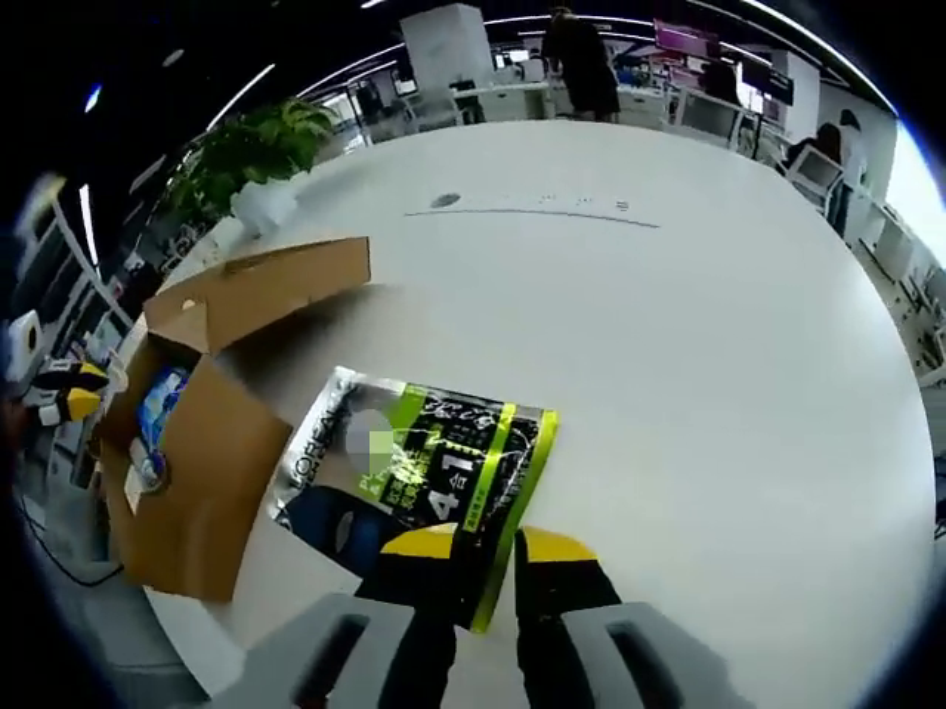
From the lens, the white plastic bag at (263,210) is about 0.453 metres away.
